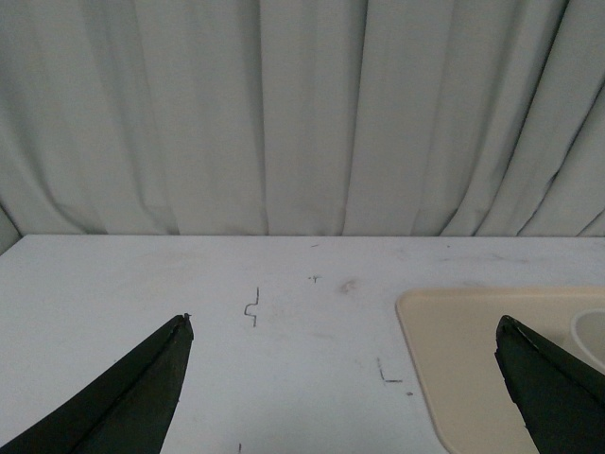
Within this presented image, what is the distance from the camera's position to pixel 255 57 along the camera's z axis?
43.3 cm

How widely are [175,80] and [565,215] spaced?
0.59 metres

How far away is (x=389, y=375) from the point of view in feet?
1.25

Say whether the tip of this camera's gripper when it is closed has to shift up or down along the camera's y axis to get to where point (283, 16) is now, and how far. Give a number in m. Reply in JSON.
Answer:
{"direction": "up", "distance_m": 0.251}

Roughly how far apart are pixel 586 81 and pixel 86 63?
58.9 cm

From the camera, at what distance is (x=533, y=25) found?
415mm

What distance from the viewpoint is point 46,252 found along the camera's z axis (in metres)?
0.57

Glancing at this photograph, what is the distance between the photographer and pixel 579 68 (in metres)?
0.44

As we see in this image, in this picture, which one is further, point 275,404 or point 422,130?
point 422,130

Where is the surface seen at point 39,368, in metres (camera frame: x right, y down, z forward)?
(-0.273, 0.141, 0.388)

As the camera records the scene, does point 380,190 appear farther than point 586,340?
Yes

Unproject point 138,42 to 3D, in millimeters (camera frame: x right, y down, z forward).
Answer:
(-187, -217, 427)

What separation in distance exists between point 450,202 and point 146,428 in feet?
1.81

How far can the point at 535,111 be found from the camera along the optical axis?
46.9cm

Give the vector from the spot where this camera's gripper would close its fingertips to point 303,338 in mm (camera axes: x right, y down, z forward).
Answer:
(-7, 98, 324)

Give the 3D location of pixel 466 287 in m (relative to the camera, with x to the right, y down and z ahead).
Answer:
(0.216, 0.072, 0.493)

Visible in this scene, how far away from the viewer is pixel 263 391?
367 millimetres

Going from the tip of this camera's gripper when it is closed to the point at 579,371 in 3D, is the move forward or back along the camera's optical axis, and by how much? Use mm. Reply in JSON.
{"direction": "back", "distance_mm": 25}

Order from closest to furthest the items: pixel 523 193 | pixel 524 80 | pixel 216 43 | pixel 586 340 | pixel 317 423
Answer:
pixel 317 423
pixel 586 340
pixel 216 43
pixel 524 80
pixel 523 193

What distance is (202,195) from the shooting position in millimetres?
540

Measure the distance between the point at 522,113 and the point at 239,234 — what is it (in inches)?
16.77

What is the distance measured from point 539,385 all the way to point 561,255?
598mm

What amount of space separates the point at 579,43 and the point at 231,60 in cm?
39.4

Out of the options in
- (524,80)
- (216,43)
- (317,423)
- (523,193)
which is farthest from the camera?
(523,193)

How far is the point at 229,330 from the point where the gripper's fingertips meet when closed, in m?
0.36

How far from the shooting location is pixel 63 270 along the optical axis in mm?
529
